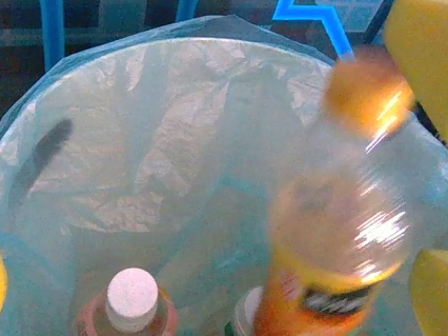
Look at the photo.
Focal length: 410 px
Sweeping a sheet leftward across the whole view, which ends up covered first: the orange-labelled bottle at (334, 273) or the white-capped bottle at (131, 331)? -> The orange-labelled bottle
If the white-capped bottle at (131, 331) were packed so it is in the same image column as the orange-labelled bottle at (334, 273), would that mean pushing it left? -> No
